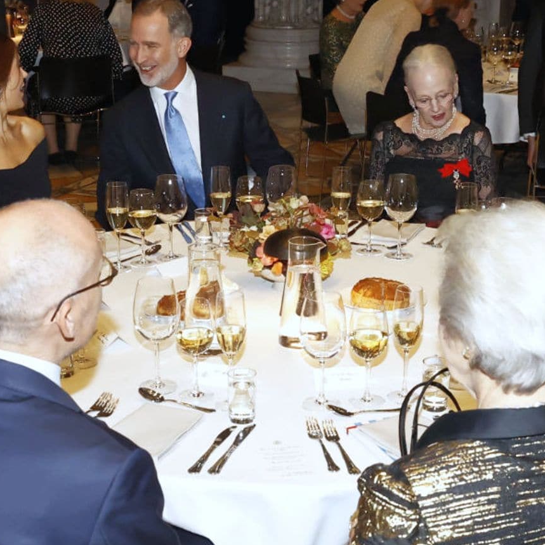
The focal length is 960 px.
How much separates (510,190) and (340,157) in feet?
4.66

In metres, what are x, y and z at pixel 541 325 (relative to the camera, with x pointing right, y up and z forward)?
(0.42, -0.08, 1.47)

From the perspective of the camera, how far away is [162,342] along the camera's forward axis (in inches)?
95.0

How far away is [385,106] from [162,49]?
71.3 inches

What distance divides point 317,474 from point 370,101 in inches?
150

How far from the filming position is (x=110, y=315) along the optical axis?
2.56 metres

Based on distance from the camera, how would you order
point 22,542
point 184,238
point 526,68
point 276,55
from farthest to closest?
point 276,55 > point 526,68 > point 184,238 > point 22,542

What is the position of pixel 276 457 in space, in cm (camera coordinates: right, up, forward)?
(1, -37, 192)

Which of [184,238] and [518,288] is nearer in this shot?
[518,288]

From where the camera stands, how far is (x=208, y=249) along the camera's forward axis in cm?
269

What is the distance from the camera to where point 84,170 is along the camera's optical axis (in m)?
7.22

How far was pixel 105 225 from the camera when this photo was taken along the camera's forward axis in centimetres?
394

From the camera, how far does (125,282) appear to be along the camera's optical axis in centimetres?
284

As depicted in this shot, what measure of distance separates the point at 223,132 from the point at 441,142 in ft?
2.97

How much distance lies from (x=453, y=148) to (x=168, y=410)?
2157mm

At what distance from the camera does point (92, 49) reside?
23.3ft

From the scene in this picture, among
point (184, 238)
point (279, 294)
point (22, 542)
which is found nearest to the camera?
point (22, 542)

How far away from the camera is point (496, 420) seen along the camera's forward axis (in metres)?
1.46

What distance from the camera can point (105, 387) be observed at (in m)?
2.21

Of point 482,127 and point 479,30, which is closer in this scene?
point 482,127

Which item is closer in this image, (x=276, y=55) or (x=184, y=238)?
(x=184, y=238)

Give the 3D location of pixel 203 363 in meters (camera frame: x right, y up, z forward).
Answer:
(-0.17, -0.22, 2.30)

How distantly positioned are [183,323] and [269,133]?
1912 millimetres
